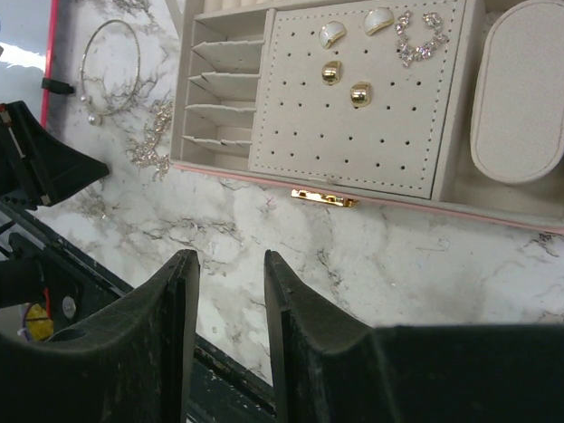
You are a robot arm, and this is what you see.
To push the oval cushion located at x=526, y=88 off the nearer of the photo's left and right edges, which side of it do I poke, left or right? Left
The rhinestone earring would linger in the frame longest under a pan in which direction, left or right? Right
